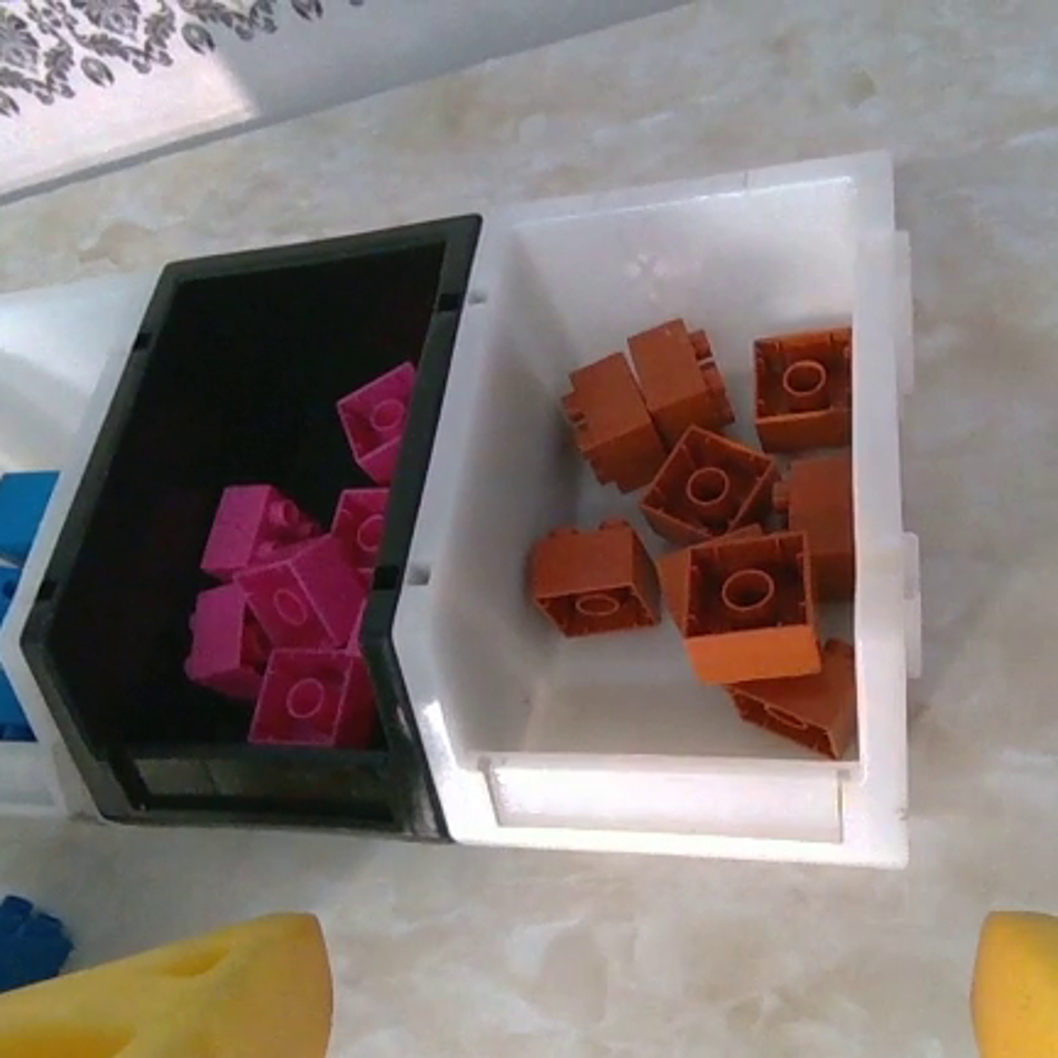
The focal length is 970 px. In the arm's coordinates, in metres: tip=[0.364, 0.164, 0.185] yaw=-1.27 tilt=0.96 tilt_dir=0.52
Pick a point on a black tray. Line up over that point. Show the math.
Black tray: at (268, 273)
Spot straight below the gripper: (860, 1037)
Error right in the picture ≈ -0.156 m
Error up in the picture ≈ 0.226 m
Picture right, in the arm's axes = (cos(yaw), sin(yaw)) = (cos(-1.27), sin(-1.27)) = (0.296, -0.955)
Picture up, in the arm's axes = (-sin(yaw), cos(yaw)) = (0.955, 0.296)
Move = error right × picture right + error up × picture up = -0.156 × (0.296, -0.955) + 0.226 × (0.955, 0.296) = (0.170, 0.216) m
New position = tip + move = (0.364, 0.164) + (0.170, 0.216) = (0.534, 0.380) m
Distance to move = √(0.170² + 0.216²) = 0.275 m
Lined up before the move (within 0.02 m)? 0.275 ≥ 0.02, so no
